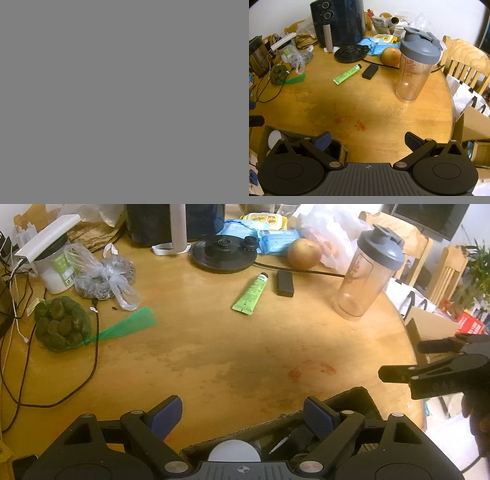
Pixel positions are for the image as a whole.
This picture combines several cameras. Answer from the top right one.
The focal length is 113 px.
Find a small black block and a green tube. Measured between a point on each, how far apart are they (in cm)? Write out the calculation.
Small black block: at (370, 71), depth ~ 36.4 cm
Green tube: at (347, 74), depth ~ 36.0 cm
Difference across the image ~ 7.8 cm
Depth difference = 36.4 - 36.0 = 0.4 cm
Total distance = sqrt(difference across the image**2 + depth difference**2) = sqrt(7.8**2 + 0.4**2) = 7.8 cm
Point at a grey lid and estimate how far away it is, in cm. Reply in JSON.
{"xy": [416, 64], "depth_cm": 19.6}
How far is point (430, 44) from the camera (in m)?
0.16
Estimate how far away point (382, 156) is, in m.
0.23
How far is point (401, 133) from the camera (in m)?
0.26
